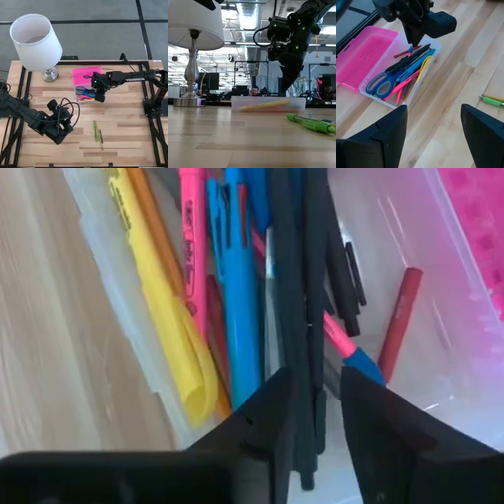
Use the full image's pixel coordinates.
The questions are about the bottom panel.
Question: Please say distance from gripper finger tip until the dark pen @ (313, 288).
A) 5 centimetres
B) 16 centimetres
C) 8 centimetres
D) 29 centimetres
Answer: A

